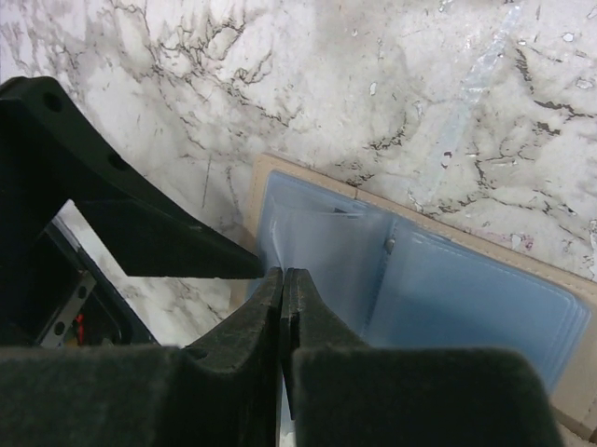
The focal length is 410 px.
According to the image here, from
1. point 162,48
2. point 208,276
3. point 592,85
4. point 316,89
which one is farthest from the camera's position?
point 162,48

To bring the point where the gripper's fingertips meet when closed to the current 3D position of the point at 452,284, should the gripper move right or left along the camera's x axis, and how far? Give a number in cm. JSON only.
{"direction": "right", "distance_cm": 5.8}

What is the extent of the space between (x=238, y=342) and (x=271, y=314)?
1.8cm

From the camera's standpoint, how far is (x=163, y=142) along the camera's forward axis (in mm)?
258

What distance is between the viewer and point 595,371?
119 mm

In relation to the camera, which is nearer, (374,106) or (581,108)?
(581,108)

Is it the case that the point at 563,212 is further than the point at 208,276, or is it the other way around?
the point at 208,276

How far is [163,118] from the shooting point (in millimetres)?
255

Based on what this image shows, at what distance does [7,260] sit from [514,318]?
0.18 m

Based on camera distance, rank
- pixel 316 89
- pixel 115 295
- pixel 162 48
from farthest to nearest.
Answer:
pixel 115 295
pixel 162 48
pixel 316 89

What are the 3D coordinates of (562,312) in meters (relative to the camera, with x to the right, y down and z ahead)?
(0.081, 0.027, 0.120)

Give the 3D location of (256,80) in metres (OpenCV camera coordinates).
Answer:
(-0.020, -0.069, 0.196)

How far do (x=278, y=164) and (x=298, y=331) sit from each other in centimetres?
12.0

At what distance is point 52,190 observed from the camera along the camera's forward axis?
0.562ft

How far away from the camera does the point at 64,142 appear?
0.510 feet

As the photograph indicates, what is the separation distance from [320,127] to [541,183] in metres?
0.09

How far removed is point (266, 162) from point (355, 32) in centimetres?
7.2

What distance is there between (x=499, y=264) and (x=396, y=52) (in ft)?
0.28

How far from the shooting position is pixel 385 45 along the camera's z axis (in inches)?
5.92

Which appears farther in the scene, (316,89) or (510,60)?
(316,89)

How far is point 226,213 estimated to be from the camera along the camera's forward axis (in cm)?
22.6

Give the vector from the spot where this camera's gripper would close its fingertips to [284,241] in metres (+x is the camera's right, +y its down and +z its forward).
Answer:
(-0.003, -0.011, 0.042)

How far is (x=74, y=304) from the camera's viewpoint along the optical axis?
0.19 m

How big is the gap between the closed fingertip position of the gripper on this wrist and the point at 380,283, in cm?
4.0

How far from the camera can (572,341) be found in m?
0.12

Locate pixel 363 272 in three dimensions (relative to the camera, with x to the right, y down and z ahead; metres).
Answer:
(0.027, 0.020, 0.166)

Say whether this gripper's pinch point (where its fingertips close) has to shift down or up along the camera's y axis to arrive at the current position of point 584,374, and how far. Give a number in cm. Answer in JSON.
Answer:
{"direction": "down", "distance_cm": 2.7}
